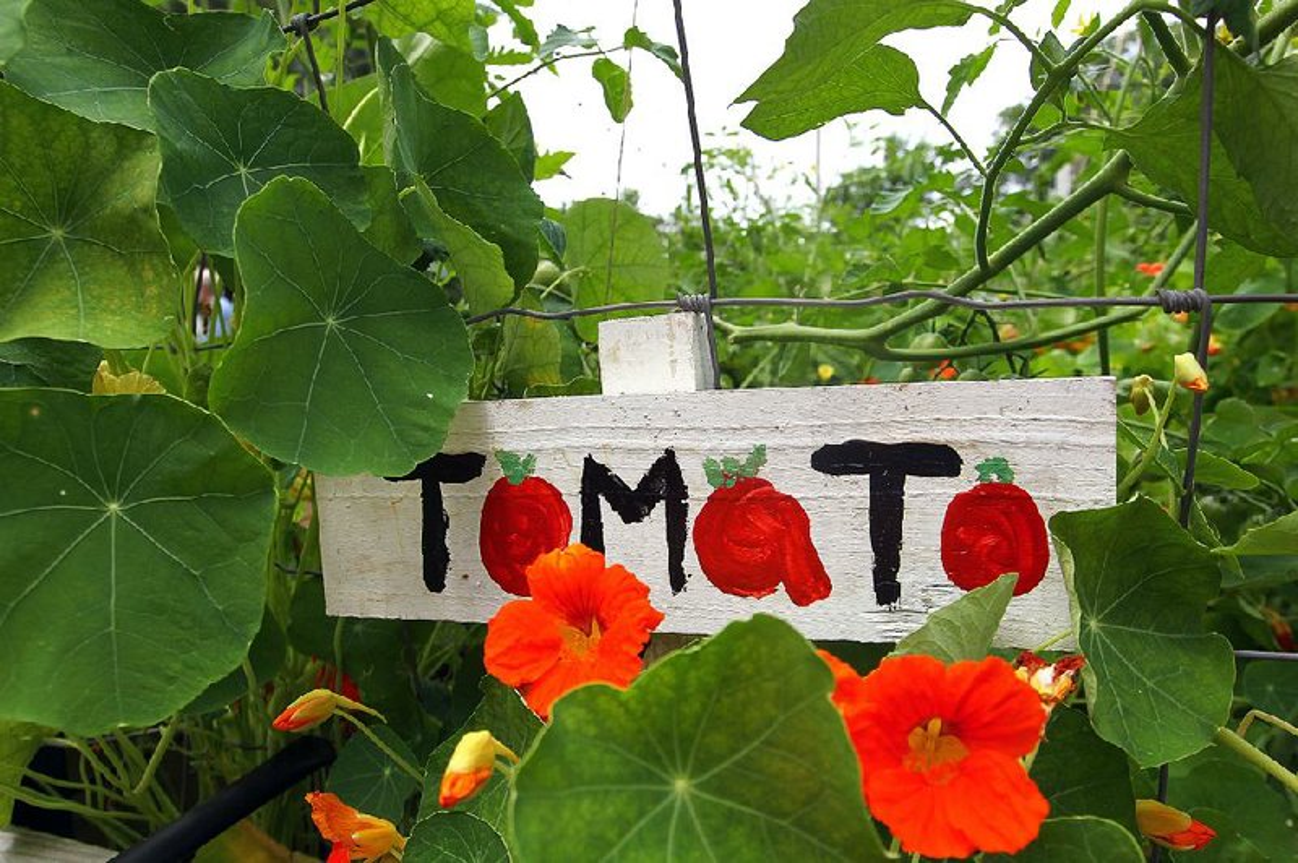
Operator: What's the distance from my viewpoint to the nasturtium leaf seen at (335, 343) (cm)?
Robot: Estimated at 45.2cm.
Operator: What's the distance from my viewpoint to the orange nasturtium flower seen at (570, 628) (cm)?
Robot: Estimated at 39.5cm.
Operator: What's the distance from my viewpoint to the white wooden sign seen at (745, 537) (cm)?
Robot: Estimated at 43.9cm.
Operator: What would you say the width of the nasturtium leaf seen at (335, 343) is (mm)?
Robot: Just about 90mm.
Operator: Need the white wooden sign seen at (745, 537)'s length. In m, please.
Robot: Approximately 0.274m.
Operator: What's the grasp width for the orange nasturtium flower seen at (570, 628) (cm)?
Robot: My estimate is 5.4cm.
